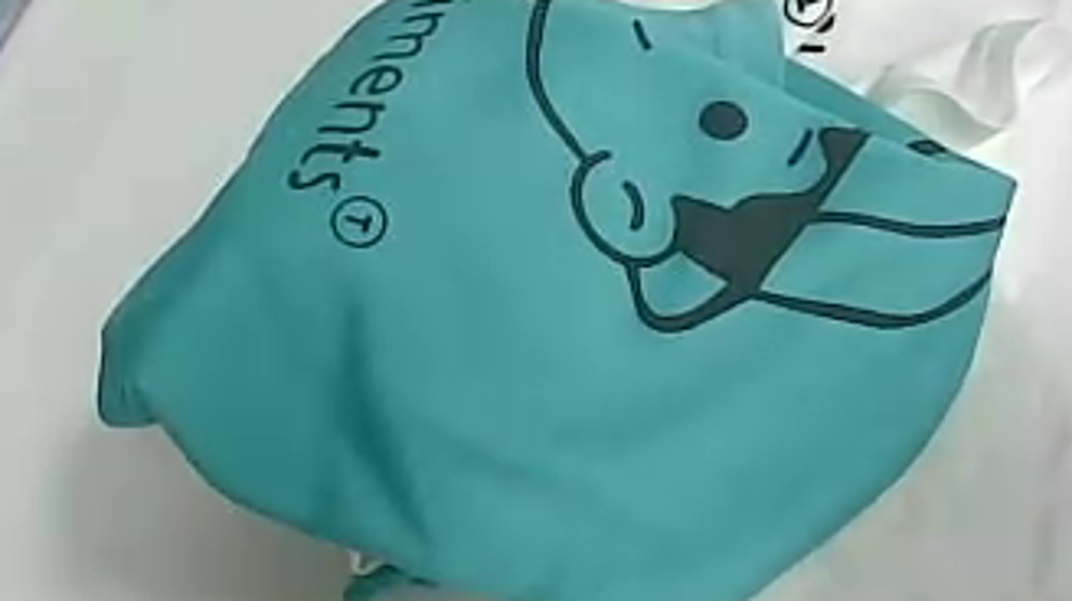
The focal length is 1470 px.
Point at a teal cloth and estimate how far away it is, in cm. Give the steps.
Pixel: (573, 305)
Endpoints: (288, 95), (847, 521)
Size in pixels = sqrt((847 - 288)^2 + (521 - 95)^2) = 703 px
Actual size: about 16.1 cm
Distance = focal length * actual size / size in pixels = 1470 * 16.1 / 703 = 33.7 cm
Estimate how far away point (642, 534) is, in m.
0.307
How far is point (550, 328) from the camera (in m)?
0.306
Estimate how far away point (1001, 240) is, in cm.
32.6
